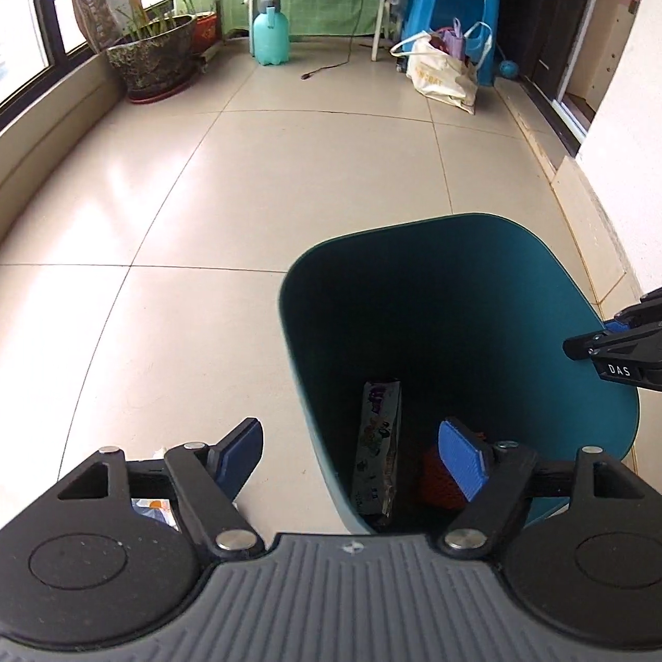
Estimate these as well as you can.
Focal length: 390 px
(1) gripper aperture needed for the silvery printed snack wrapper at column 374, row 475? No need to be exact.
Solution: That'd be about 4 cm.
